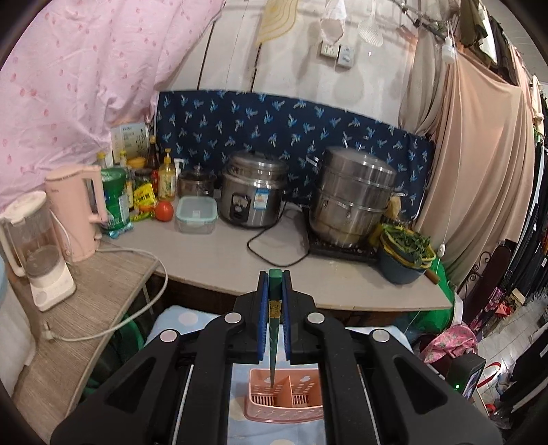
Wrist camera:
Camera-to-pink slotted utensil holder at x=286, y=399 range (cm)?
25.5 centimetres.
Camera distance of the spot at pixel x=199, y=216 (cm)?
68.0 centimetres.
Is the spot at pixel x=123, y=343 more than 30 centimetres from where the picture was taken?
Yes.
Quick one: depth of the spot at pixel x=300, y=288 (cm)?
57.0 centimetres.
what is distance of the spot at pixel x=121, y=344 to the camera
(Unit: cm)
44.8 centimetres.
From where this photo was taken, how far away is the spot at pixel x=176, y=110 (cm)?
85.2 centimetres.
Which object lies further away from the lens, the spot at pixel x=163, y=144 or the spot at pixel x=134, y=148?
The spot at pixel x=163, y=144.
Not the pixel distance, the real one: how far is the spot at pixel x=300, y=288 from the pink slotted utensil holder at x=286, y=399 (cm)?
33.6 centimetres.
